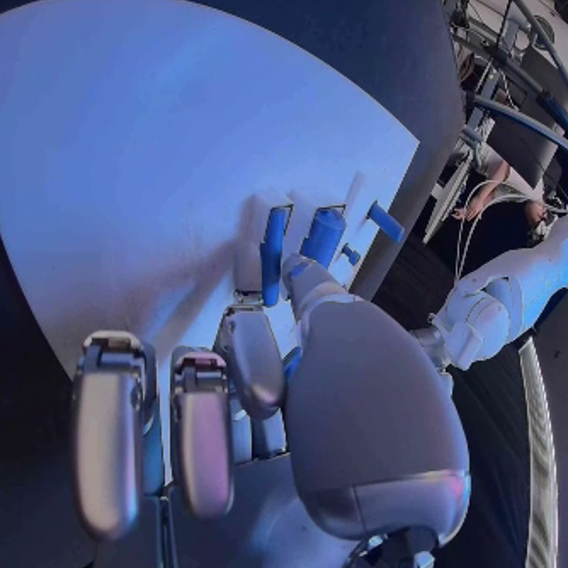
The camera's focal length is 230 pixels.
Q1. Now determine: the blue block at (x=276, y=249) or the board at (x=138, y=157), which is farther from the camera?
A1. The farther one is the blue block.

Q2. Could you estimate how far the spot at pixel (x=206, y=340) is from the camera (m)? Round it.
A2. 0.16 m, roughly.

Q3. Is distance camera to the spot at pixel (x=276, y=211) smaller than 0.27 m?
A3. yes

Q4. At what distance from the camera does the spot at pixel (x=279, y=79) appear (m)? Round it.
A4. 0.09 m.

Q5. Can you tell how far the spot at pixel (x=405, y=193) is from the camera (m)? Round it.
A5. Maybe 0.36 m.

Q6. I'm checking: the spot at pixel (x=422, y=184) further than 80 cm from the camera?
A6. no

